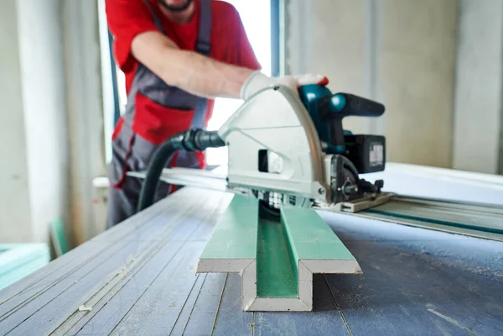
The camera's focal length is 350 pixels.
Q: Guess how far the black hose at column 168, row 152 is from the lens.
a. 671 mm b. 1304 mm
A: a
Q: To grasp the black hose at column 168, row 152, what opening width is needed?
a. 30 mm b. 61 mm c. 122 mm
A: a
